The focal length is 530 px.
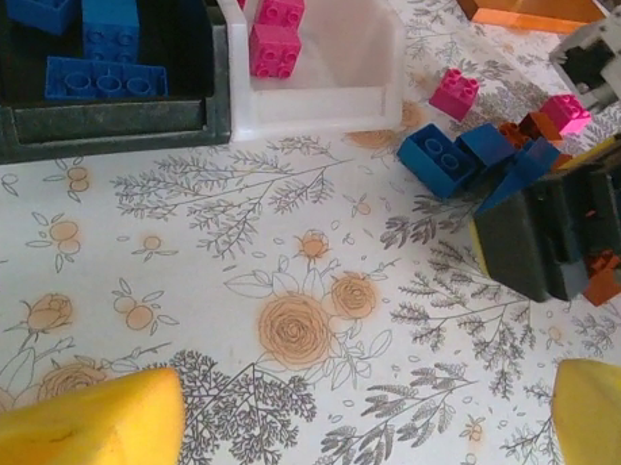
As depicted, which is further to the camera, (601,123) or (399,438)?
(601,123)

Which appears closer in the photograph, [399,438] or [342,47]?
[399,438]

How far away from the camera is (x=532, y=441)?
0.289 meters

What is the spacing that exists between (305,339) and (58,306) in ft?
0.393

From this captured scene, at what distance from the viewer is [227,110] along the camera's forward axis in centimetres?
29.9

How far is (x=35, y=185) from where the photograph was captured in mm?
289

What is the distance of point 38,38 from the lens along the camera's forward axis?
1.106 ft

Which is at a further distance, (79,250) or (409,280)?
(409,280)

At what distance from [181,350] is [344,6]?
26.4 cm

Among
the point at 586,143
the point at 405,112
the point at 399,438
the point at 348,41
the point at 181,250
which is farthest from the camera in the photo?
the point at 586,143

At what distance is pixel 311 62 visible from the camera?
0.406 meters

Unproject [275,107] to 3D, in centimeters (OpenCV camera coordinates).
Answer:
(-2.1, -7.4, 31.2)

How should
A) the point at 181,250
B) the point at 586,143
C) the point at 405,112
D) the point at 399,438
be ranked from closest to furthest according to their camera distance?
the point at 399,438 < the point at 181,250 < the point at 405,112 < the point at 586,143

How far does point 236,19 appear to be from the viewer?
28.6cm

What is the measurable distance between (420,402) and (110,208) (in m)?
0.196

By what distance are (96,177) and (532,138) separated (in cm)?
31.9

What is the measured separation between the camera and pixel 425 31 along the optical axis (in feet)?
1.590

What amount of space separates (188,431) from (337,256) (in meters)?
0.126

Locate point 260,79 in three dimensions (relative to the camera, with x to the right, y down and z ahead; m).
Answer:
(-0.036, -0.111, 0.378)

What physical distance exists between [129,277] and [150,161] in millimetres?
77

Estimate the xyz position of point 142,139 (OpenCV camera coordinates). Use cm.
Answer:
(-8.9, -5.0, 28.8)

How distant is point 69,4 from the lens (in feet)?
1.097

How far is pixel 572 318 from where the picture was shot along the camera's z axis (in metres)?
0.345
